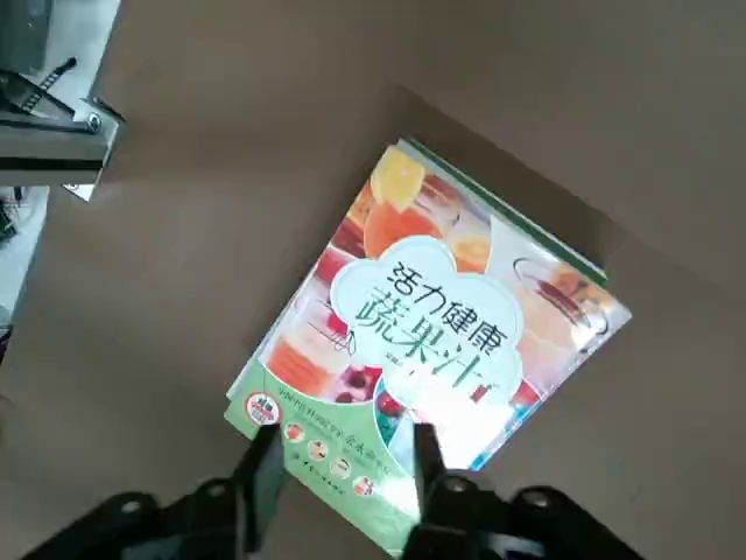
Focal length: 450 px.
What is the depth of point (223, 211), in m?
0.370
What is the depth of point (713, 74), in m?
0.276
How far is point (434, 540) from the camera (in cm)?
8.0
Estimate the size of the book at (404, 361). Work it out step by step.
True size ≈ 26.9 cm
Edge pixels: (306, 485), (522, 215)
Apparent size = √((522 - 306)² + (485 - 215)²) = 346 px
